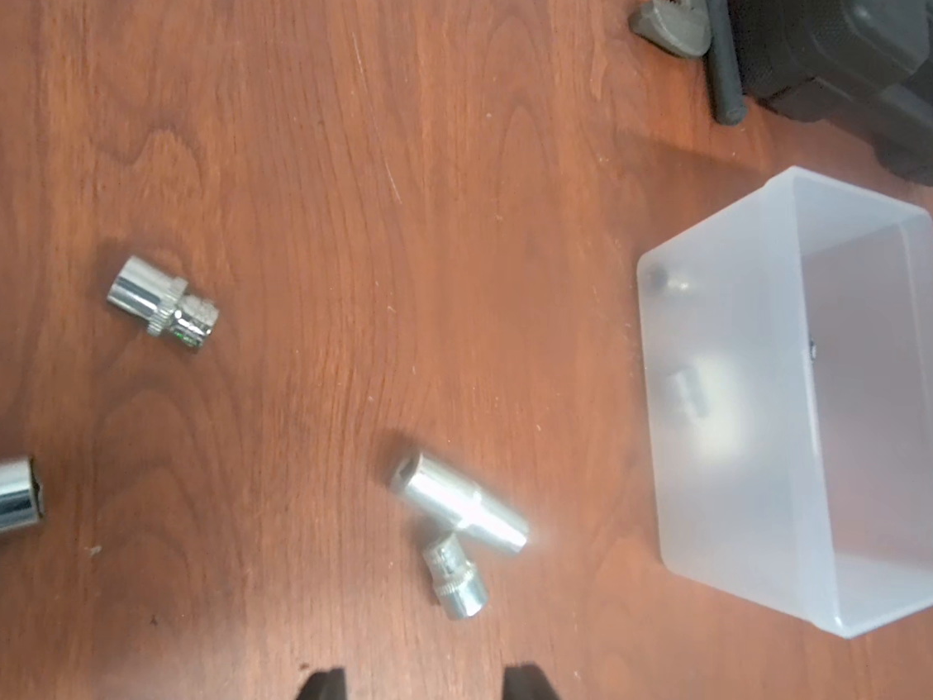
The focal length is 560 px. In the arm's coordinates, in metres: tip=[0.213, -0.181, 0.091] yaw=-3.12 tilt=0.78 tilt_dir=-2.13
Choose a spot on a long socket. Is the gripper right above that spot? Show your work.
Long socket: pixel (459, 502)
Where the gripper would land: (301, 590)
Gap right in the picture ~ 0.047 m
Gap up in the picture ~ 0.023 m
Picture right, in the arm's axes = (cos(yaw), sin(yaw)) = (cos(-3.12), sin(-3.12)) = (-1.000, -0.022)
Picture up, in the arm's axes = (-sin(yaw), cos(yaw)) = (0.022, -1.000)
Move = gap right * picture right + gap up * picture up = 0.047 * (-1.000, -0.022) + 0.023 * (0.022, -1.000) = (-0.046, -0.024) m
Target = tip + move = (0.213, -0.181) + (-0.046, -0.024) = (0.167, -0.205) m
Length of the move = sqrt((-0.046)**2 + (-0.024)**2) = 0.052 m
Lined up (within 0.02 m)? 0.052 >= 0.02, so no
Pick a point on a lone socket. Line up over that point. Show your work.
Lone socket: pixel (162, 308)
Where the gripper would land: (301, 590)
Gap right in the picture ~ -0.043 m
Gap up in the picture ~ 0.073 m
Picture right, in the arm's axes = (cos(yaw), sin(yaw)) = (cos(-3.12), sin(-3.12)) = (-1.000, -0.022)
Picture up, in the arm's axes = (-sin(yaw), cos(yaw)) = (0.022, -1.000)
Move = gap right * picture right + gap up * picture up = -0.043 * (-1.000, -0.022) + 0.073 * (0.022, -1.000) = (0.045, -0.072) m
Target = tip + move = (0.213, -0.181) + (0.045, -0.072) = (0.258, -0.253) m
Length of the move = sqrt(0.045**2 + (-0.072)**2) = 0.085 m
Lined up before the move (within 0.02 m)? 0.085 >= 0.02, so no
